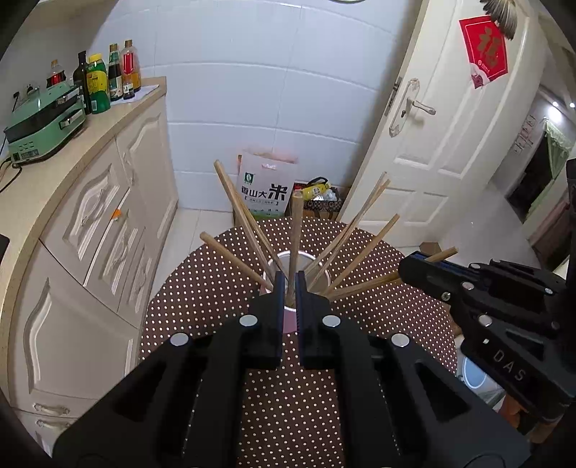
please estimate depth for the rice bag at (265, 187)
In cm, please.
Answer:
I'd say 99.8cm.
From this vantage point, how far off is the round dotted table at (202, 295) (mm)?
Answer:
Looks like 311mm.
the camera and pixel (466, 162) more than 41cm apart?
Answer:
Yep.
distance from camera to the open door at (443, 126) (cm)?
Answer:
The camera is 71.8cm from the open door at (443, 126).
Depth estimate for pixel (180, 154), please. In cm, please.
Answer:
It's about 100.4cm away.
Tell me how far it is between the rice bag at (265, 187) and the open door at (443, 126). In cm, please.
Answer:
Around 85.8cm, point to point.
